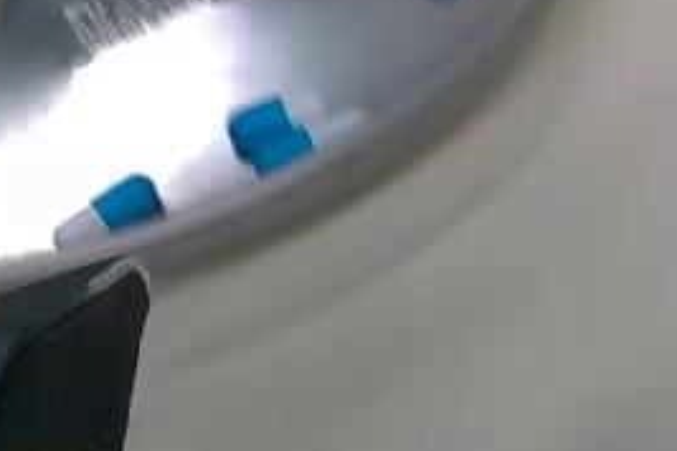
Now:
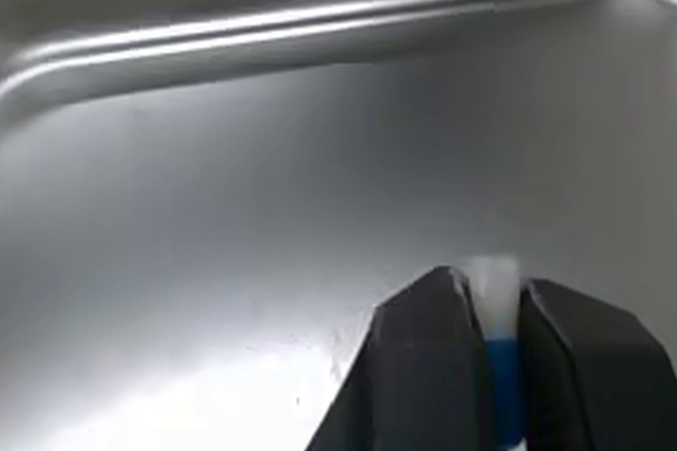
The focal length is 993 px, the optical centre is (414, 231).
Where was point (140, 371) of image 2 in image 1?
out of view
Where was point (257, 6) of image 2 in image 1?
out of view
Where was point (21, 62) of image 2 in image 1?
out of view
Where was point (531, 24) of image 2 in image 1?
out of view
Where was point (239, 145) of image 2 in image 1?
out of view
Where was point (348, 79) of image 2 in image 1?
out of view
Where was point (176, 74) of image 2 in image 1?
out of view
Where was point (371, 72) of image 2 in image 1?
out of view
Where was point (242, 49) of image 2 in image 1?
out of view
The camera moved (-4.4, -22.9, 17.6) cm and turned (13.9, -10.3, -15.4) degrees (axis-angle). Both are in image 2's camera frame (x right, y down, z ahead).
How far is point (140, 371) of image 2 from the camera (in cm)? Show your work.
Match in image 1: out of view, so can't triangulate
Estimated depth ~ 17.6 cm
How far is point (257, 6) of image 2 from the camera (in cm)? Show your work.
Match in image 1: out of view, so can't triangulate
Estimated depth ~ 22.1 cm
